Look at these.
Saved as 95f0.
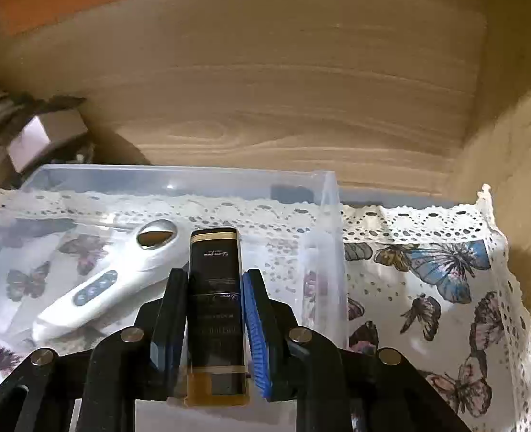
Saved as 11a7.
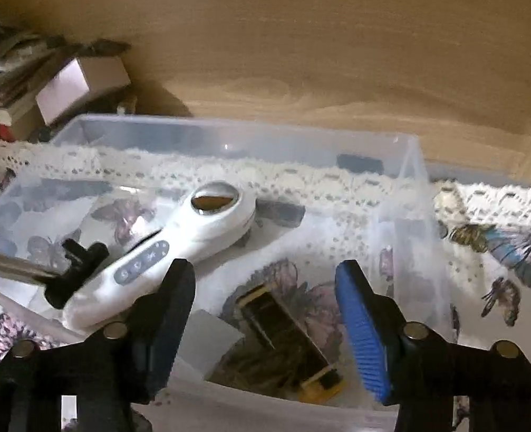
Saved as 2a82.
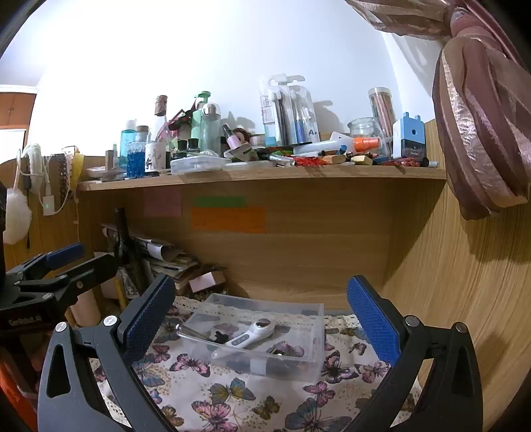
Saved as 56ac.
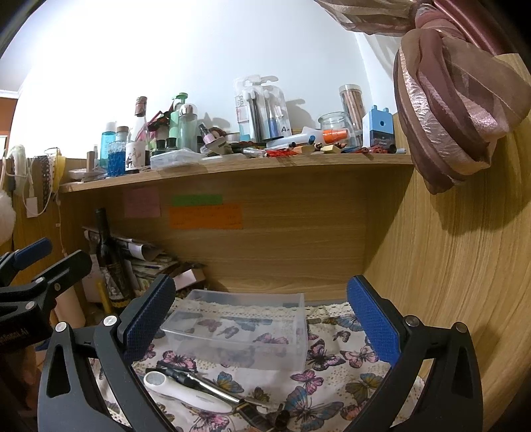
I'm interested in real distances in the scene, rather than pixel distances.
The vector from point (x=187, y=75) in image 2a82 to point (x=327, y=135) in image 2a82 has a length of 451 mm.
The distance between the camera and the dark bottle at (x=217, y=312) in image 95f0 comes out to 105 mm.
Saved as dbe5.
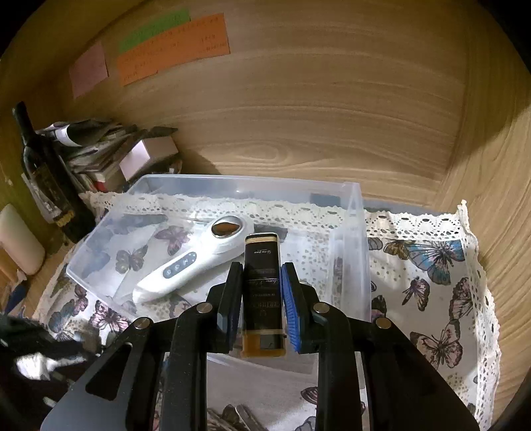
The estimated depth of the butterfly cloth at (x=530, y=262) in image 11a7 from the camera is 192 mm.
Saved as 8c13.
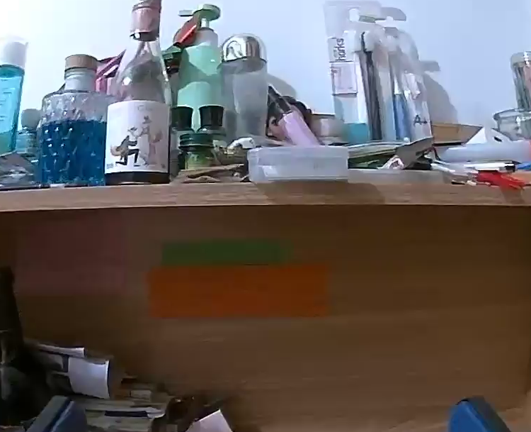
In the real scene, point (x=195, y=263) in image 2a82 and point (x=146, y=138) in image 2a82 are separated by 341 mm, point to point.
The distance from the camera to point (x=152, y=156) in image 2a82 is 329 mm.
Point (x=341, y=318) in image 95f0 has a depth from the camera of 123 mm.
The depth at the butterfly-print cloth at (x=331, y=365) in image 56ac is 282 mm.
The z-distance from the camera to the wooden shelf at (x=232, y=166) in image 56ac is 274 mm.
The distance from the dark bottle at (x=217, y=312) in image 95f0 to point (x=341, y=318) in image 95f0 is 56 mm.
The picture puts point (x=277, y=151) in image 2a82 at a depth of 293 mm.
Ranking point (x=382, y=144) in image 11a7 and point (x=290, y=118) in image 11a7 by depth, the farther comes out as point (x=290, y=118) in image 11a7.
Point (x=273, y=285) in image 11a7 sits 204 mm from the camera.
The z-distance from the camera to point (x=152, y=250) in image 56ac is 528 mm.
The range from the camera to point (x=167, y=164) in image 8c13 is 331 mm.
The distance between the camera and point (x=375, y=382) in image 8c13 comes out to 514 mm.
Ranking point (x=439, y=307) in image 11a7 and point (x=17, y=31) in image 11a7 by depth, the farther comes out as point (x=17, y=31) in image 11a7.
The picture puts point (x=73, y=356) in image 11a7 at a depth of 69 mm.
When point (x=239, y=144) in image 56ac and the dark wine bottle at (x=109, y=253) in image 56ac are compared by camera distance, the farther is the dark wine bottle at (x=109, y=253) in image 56ac.
